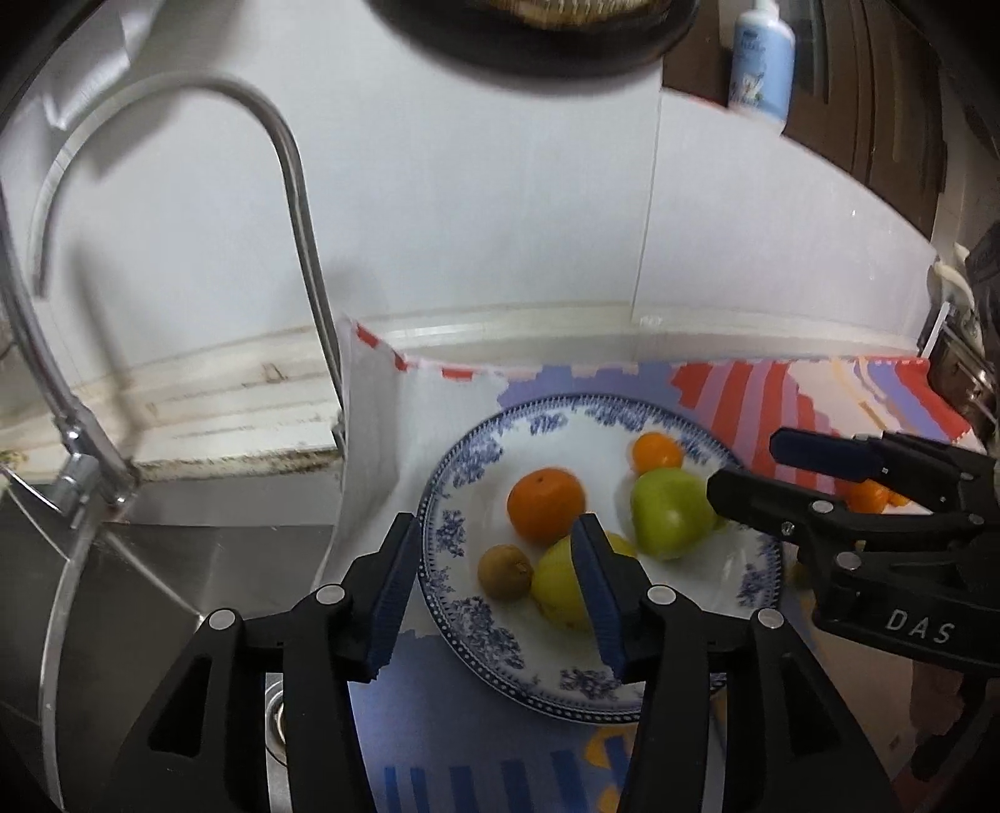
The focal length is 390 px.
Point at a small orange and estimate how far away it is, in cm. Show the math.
Position in the image: (547, 501)
Edge pixels: (513, 525), (580, 484)
Span in the image = √((580 - 513)² + (525 - 484)²) = 79 px
True span ≈ 4.1 cm
Distance from the camera = focal length · true span / span in the image = 390 · 4.1 / 79 = 20.2 cm
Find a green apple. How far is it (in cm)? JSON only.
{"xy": [672, 512], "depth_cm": 17.1}
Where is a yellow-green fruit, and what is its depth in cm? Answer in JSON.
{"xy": [557, 594], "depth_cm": 14.5}
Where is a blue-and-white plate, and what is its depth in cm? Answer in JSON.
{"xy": [550, 670], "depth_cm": 14.5}
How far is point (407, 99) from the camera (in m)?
0.173
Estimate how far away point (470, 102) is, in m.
0.181
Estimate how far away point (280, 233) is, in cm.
21.8
